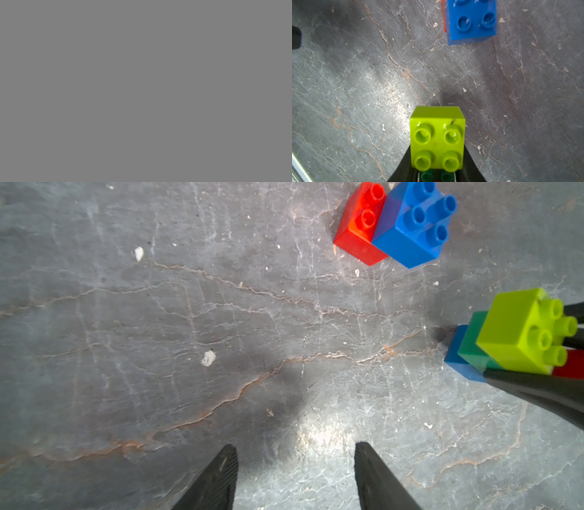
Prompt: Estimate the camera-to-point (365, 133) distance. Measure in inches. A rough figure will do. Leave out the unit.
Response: 5

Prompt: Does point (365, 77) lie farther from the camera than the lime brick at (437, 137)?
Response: Yes.

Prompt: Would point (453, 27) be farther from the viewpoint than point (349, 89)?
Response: No.

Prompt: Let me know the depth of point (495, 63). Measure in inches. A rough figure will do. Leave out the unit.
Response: 4

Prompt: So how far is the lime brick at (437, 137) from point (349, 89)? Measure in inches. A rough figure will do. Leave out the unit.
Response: 4

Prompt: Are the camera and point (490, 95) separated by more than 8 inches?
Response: No.

